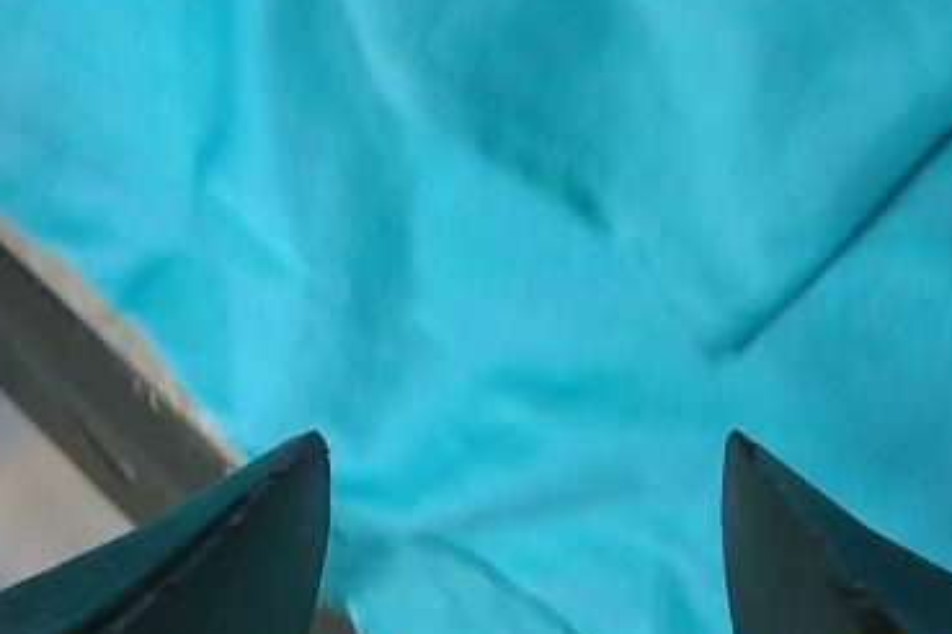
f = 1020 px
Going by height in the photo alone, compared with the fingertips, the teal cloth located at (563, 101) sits higher.
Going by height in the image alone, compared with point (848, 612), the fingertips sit higher.
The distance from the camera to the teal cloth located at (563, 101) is 21 centimetres.
